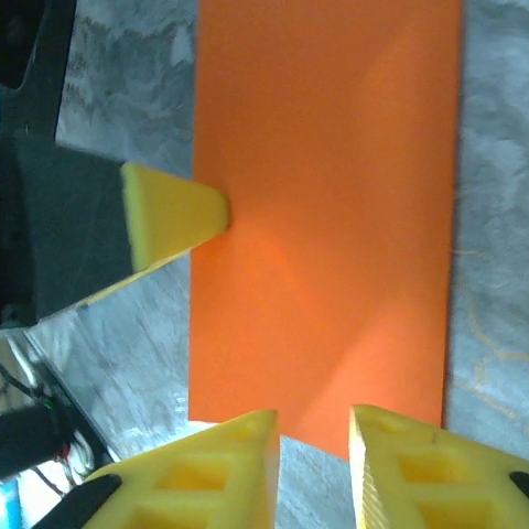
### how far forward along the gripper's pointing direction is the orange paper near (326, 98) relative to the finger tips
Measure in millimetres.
79 mm

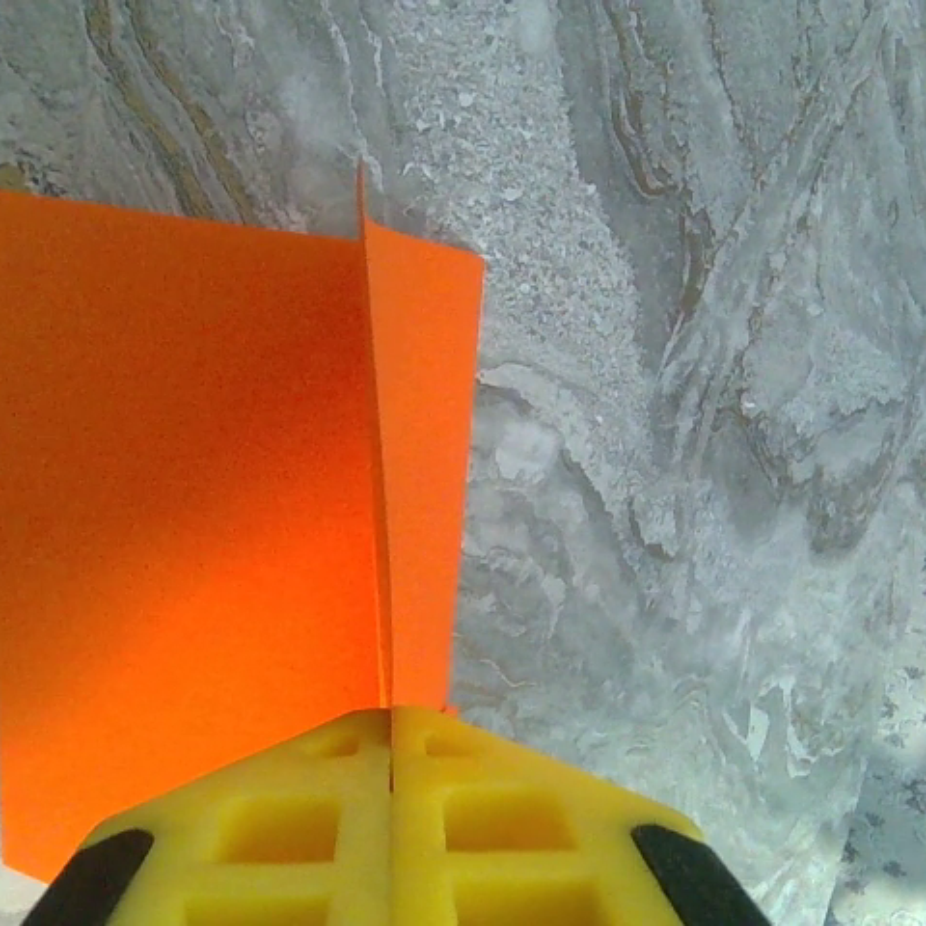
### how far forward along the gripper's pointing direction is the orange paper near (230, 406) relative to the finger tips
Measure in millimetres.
44 mm

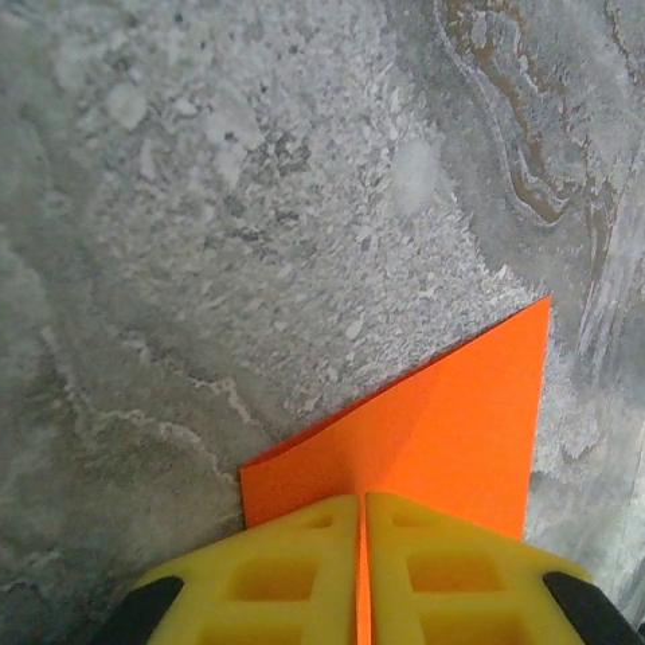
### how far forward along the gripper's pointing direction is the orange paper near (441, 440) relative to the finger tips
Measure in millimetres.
21 mm

